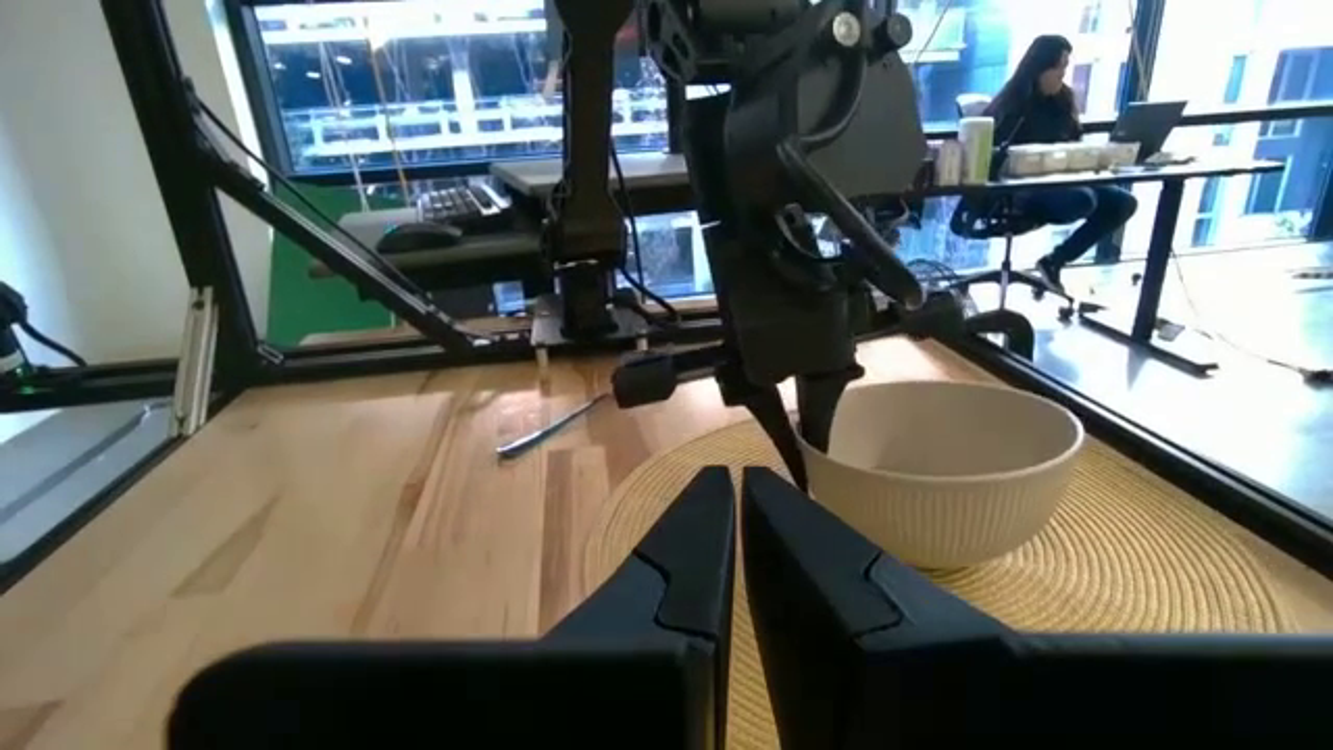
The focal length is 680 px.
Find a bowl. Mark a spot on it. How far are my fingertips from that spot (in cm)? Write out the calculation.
Where the fingertips would meet: at (743, 492), depth: about 10.9 cm
Bowl: at (979, 490), depth: about 30.0 cm
Ahead = object depth - fingertip depth = 30.0 - 10.9 = 19.1 cm
Right of the fingertips: about 12.4 cm
Down from the fingertips: about 3.2 cm
Straight-line distance = sqrt(ahead^2 + right^2 + down^2) = sqrt(19.1^2 + 12.4^2 + 3.2^2) = 23.0 cm
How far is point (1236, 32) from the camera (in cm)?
336.7
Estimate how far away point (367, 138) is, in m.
3.151
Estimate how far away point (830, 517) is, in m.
0.085
